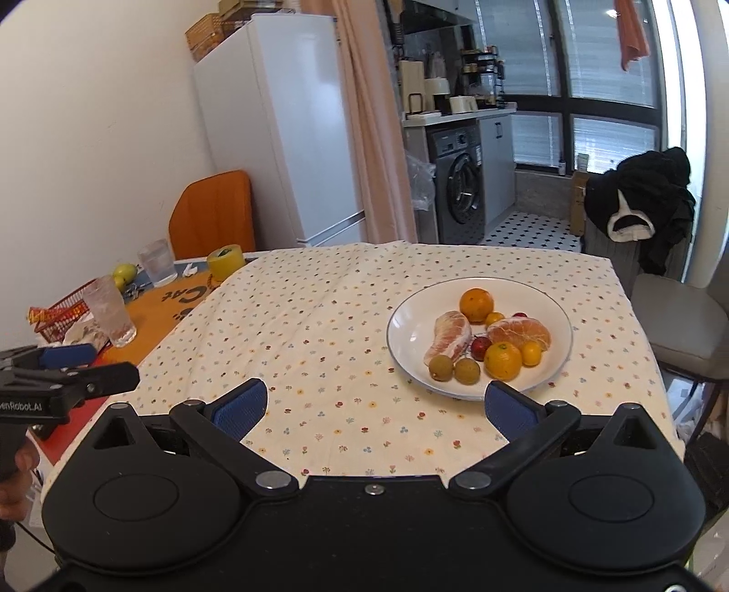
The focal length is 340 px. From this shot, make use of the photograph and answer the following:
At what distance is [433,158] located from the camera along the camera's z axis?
1629 mm

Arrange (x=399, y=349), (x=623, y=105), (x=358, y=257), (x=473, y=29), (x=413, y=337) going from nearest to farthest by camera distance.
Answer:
(x=399, y=349)
(x=413, y=337)
(x=358, y=257)
(x=623, y=105)
(x=473, y=29)

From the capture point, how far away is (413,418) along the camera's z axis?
31.0cm

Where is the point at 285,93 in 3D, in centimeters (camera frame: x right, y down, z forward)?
(-29.6, -69.0, 94.8)

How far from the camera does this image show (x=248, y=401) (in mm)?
109

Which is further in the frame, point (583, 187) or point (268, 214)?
point (583, 187)

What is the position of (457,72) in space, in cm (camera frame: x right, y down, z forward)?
(69.2, -190.6, 230.0)

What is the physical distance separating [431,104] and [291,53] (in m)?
1.189

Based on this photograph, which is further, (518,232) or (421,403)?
(518,232)

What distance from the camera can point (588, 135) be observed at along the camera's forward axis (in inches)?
79.97

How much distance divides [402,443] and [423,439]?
1.9 cm

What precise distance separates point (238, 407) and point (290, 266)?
57.5cm

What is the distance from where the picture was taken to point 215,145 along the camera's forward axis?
1.227 metres

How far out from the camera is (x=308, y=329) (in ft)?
1.500

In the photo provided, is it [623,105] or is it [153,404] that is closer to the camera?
[153,404]

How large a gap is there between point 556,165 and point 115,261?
117.80 inches

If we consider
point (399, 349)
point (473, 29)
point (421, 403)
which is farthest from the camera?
point (473, 29)

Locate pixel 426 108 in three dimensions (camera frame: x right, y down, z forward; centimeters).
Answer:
(30.0, -111.9, 173.5)

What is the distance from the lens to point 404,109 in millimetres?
1555

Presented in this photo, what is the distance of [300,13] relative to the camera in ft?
3.104

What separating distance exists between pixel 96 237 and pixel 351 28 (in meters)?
1.293

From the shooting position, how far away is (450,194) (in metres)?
1.813

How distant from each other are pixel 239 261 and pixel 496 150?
2158 millimetres
